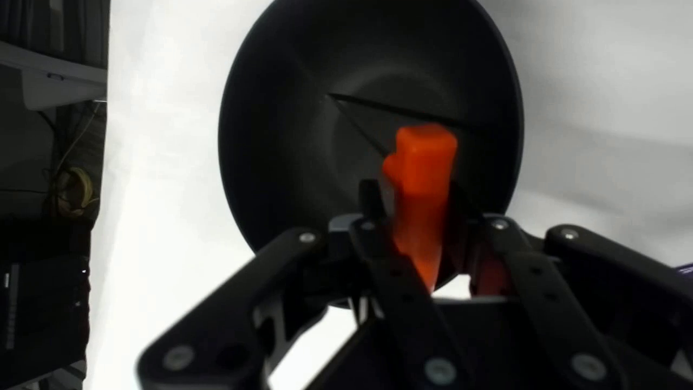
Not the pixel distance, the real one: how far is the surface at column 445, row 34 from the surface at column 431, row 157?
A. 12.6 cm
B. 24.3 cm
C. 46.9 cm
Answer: A
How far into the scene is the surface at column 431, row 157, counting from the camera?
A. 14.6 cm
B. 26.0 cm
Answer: A
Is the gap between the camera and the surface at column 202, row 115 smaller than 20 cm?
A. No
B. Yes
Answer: A
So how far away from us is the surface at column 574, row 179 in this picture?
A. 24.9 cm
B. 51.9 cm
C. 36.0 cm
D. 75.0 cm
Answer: A
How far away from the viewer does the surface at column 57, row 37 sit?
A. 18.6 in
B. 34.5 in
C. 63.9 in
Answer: B
